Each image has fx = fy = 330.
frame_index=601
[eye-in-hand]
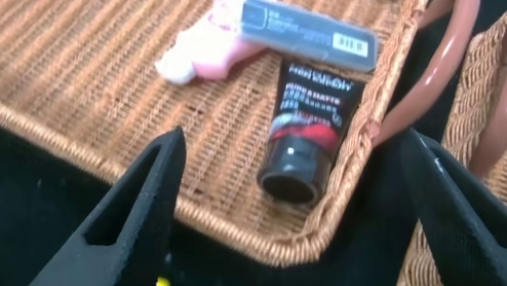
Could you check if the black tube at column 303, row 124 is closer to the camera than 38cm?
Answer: yep
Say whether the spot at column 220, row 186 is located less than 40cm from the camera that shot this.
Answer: yep
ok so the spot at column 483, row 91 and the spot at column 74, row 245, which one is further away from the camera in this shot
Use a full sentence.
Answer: Seen from the camera, of the spot at column 483, row 91 and the spot at column 74, row 245 the further one is the spot at column 483, row 91.
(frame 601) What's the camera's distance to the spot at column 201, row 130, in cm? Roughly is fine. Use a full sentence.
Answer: The camera depth at the spot at column 201, row 130 is 27cm.
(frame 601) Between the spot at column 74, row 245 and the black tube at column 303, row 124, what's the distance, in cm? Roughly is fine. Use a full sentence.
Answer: Taking depth into account, the spot at column 74, row 245 and the black tube at column 303, row 124 are 18cm apart.
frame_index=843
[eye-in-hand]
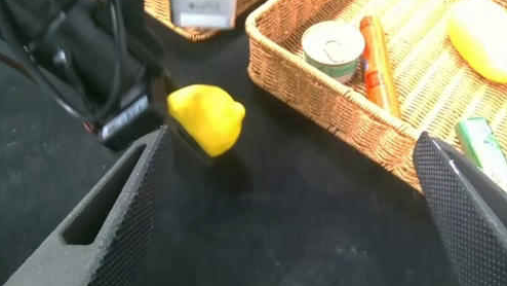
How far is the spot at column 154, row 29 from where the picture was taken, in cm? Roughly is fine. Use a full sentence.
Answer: From the lens, the spot at column 154, row 29 is about 44cm away.
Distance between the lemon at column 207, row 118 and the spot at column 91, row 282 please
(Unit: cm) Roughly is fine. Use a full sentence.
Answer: The distance of the lemon at column 207, row 118 from the spot at column 91, row 282 is about 21cm.
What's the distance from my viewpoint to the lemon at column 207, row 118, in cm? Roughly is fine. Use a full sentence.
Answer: Measured from the camera, the lemon at column 207, row 118 is 28cm away.
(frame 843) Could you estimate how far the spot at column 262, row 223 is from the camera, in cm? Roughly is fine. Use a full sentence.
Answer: The camera sees the spot at column 262, row 223 at a depth of 30cm.
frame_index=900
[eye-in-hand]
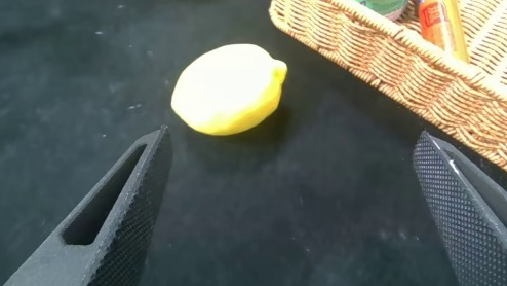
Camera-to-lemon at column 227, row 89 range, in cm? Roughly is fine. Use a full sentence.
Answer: The range from the camera to the lemon at column 227, row 89 is 24cm.
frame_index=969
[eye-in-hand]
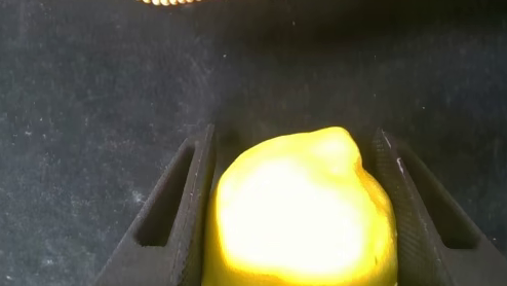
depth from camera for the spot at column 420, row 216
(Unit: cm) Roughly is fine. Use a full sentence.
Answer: Relative to the camera, the spot at column 420, row 216 sits at a depth of 9cm.
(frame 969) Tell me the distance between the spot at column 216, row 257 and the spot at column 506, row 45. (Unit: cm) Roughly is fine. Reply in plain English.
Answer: Straight-line distance, the spot at column 216, row 257 to the spot at column 506, row 45: 12cm.
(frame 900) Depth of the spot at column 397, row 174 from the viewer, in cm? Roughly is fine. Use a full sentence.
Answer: The camera's distance to the spot at column 397, row 174 comes out to 24cm.
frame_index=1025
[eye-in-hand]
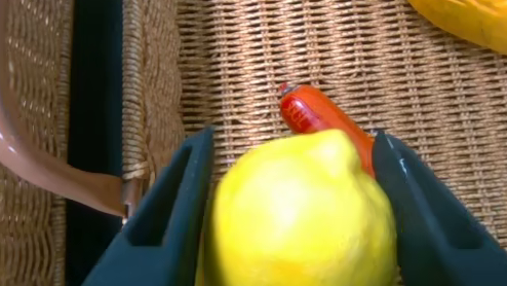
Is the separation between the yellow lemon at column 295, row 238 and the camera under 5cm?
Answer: nope
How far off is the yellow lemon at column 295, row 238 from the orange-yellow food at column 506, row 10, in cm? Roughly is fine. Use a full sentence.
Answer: The distance of the orange-yellow food at column 506, row 10 from the yellow lemon at column 295, row 238 is about 17cm.
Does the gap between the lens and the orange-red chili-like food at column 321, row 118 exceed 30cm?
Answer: nope
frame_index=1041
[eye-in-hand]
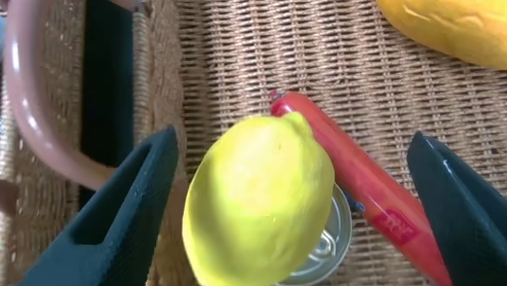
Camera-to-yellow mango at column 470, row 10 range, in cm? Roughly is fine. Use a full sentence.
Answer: The distance from the camera to the yellow mango at column 470, row 10 is 19cm.
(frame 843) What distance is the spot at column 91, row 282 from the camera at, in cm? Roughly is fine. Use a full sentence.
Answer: From the lens, the spot at column 91, row 282 is about 7cm away.
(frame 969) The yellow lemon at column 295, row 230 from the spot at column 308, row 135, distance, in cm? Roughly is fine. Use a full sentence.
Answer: Measured in 3D, the distance from the yellow lemon at column 295, row 230 to the spot at column 308, row 135 is 4cm.
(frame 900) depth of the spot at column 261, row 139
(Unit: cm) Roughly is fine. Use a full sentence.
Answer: The z-distance from the camera to the spot at column 261, row 139 is 27cm.
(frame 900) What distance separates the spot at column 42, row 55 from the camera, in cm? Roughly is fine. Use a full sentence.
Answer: The spot at column 42, row 55 appears at a camera distance of 34cm.
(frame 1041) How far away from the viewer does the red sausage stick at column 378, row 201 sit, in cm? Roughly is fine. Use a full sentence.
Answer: From the lens, the red sausage stick at column 378, row 201 is about 19cm away.
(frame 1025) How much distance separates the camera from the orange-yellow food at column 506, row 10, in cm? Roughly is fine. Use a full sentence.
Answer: Along the camera's viewing axis, the orange-yellow food at column 506, row 10 is 17cm out.
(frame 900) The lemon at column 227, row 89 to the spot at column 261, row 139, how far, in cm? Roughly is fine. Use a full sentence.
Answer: The vector from the lemon at column 227, row 89 to the spot at column 261, row 139 has a length of 5cm.
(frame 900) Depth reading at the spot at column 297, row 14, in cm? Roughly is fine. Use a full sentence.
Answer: The spot at column 297, row 14 is at a depth of 28cm.
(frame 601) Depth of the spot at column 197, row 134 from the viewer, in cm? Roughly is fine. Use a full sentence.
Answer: The z-distance from the camera to the spot at column 197, row 134 is 27cm.
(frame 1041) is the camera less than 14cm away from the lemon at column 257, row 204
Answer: yep
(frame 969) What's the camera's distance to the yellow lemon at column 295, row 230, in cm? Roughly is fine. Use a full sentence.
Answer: The depth of the yellow lemon at column 295, row 230 is 9cm.
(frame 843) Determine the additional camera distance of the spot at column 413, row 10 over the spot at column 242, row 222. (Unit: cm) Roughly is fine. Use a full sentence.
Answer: Along the optical axis, the spot at column 413, row 10 is offset behind the spot at column 242, row 222 by 15cm.
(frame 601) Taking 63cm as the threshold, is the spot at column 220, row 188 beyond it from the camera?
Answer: nope
